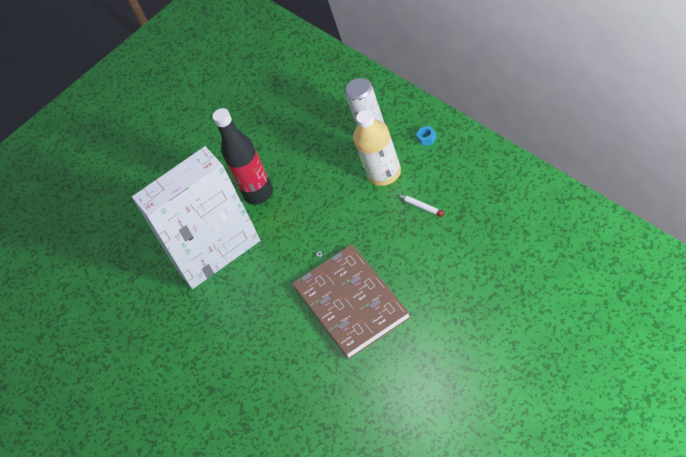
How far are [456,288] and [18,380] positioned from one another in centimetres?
82.1

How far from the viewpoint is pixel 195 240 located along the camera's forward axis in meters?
2.278

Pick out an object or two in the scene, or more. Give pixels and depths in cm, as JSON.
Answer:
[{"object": "box", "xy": [197, 217], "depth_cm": 224.6}, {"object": "nut", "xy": [424, 132], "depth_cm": 243.0}]

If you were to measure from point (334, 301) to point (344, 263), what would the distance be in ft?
0.265

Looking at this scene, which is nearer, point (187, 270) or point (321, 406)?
point (321, 406)

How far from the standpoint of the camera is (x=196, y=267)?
2323 mm

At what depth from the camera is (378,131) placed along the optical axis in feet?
7.530

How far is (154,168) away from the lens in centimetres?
256.0

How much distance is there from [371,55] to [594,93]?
83.5 centimetres

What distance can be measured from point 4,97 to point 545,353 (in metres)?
2.537

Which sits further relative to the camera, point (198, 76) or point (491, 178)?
point (198, 76)

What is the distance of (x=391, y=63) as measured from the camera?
3209 mm

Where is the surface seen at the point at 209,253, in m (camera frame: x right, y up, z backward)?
(-0.245, -0.045, -2.319)

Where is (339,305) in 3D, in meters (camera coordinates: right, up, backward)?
(-0.007, -0.136, -2.231)

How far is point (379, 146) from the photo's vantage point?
7.554ft

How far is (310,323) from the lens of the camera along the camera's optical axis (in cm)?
224.3

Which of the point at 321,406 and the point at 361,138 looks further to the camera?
the point at 361,138

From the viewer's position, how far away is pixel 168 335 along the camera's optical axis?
2305mm
